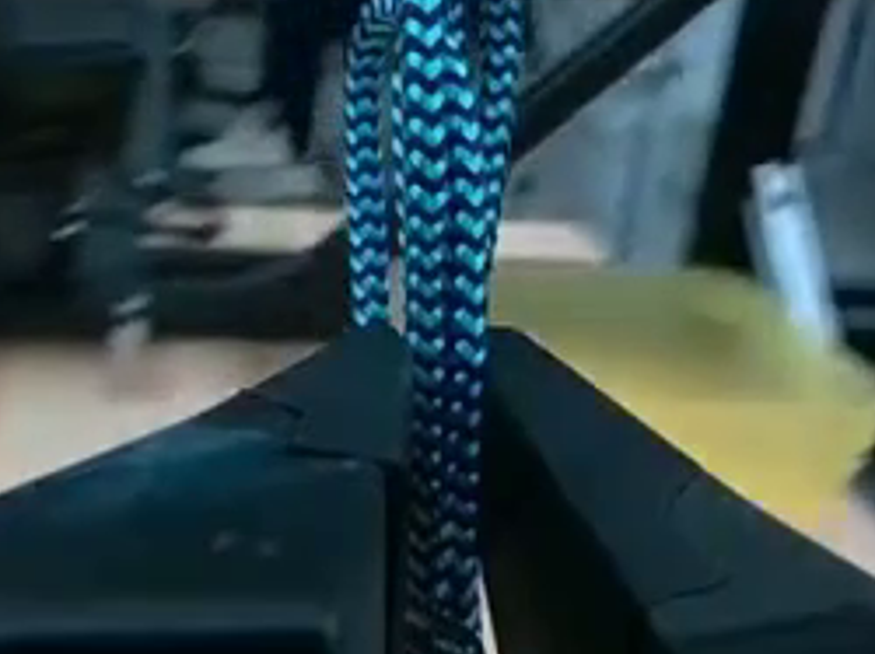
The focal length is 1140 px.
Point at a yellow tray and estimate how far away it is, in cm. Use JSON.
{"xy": [684, 340], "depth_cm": 50.5}
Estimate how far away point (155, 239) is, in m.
0.616
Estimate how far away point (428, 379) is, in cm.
9.0
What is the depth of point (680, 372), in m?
0.500
